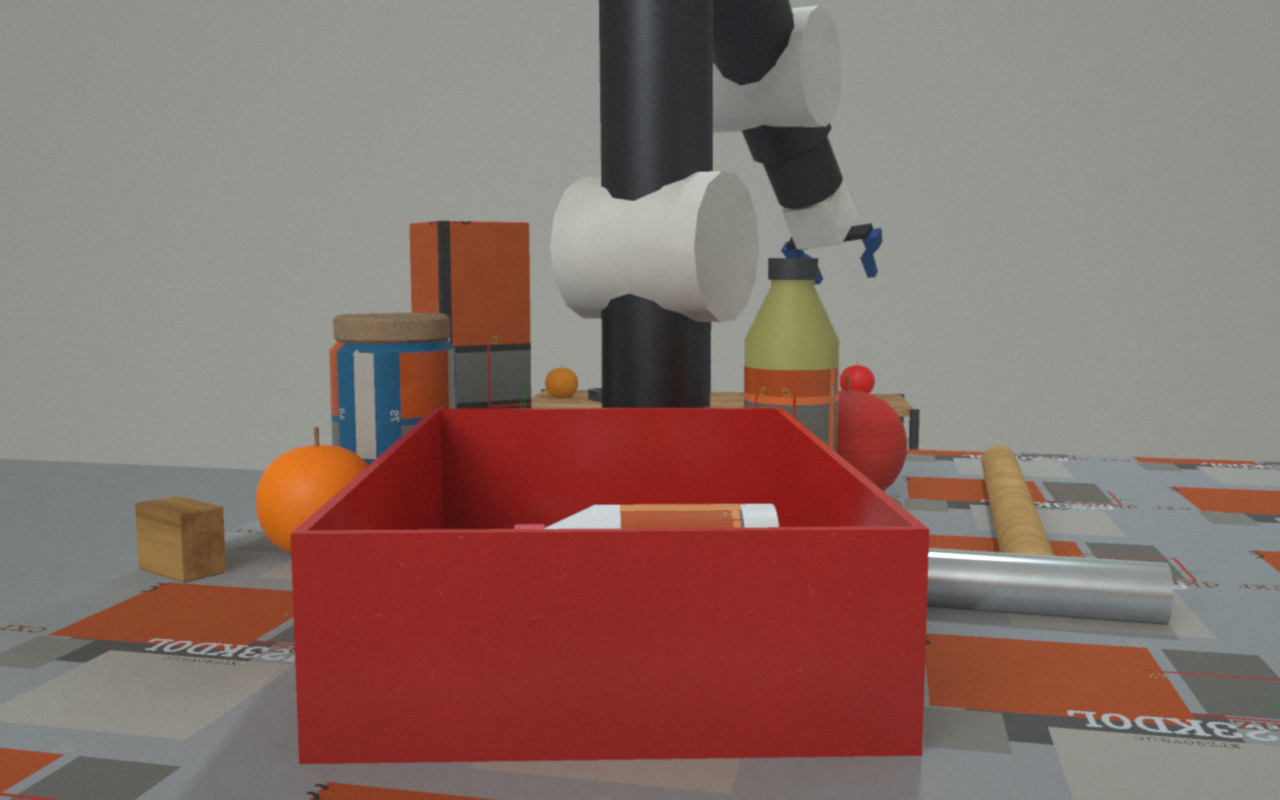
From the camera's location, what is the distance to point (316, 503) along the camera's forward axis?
22.88 inches

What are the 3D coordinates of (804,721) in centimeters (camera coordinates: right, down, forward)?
(5.3, 10.3, 36.3)

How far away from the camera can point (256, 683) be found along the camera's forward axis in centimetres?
42.8

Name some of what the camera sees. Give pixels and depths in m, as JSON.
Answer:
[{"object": "block", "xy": [180, 538], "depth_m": 0.558}]

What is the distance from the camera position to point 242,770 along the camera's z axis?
355mm

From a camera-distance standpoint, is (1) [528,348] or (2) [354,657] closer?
(2) [354,657]

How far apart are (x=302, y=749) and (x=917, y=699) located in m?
0.197

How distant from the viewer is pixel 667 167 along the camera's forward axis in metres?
0.734

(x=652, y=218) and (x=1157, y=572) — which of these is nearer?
(x=1157, y=572)

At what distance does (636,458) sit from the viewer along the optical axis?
65.1cm

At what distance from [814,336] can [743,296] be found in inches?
5.01

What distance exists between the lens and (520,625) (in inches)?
14.01

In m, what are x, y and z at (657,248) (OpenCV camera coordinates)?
(0.011, -0.097, 0.721)

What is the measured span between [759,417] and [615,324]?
5.96 inches

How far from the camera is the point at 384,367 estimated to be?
2.116 feet

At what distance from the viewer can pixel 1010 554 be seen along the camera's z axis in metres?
0.514

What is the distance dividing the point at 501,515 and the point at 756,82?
0.488 m

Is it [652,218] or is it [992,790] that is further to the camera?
[652,218]
